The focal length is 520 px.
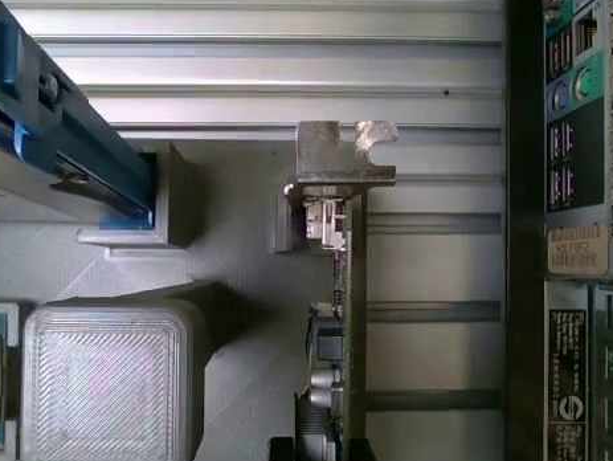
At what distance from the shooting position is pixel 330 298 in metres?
0.223

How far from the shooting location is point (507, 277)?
21.8 cm

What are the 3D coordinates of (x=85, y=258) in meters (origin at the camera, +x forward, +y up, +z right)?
(0.215, -0.012, -0.094)

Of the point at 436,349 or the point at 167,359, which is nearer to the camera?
the point at 167,359

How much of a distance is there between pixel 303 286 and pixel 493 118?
114 mm

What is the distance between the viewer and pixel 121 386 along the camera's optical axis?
0.080m

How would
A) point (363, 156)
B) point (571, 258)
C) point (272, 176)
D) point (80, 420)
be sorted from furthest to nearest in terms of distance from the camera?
point (272, 176)
point (571, 258)
point (363, 156)
point (80, 420)

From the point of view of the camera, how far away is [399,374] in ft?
0.750

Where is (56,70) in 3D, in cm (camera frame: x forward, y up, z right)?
(10.1, 3.1, -4.9)

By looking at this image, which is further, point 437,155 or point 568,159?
point 437,155

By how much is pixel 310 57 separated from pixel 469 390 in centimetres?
16.4

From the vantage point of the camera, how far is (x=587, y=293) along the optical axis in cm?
21.8

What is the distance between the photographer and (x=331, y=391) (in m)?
0.131

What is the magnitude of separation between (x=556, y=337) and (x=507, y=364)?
0.89 inches

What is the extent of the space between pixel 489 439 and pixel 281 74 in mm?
186

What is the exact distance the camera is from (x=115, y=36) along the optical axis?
0.763ft

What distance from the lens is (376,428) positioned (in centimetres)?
22.6

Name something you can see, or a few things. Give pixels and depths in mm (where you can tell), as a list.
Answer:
- holder [240, 241]: 223 mm
- ribbed grey block [114, 387]: 80 mm
- gpu [348, 314]
